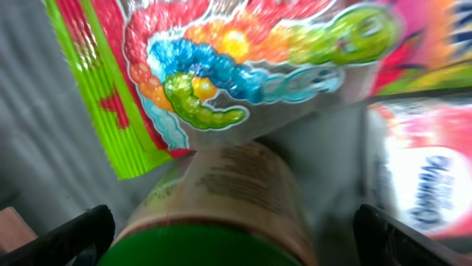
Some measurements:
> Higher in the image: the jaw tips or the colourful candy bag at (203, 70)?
the colourful candy bag at (203, 70)
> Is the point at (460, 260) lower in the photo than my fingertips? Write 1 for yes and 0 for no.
1
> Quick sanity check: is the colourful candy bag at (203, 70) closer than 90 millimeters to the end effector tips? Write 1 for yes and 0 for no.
1
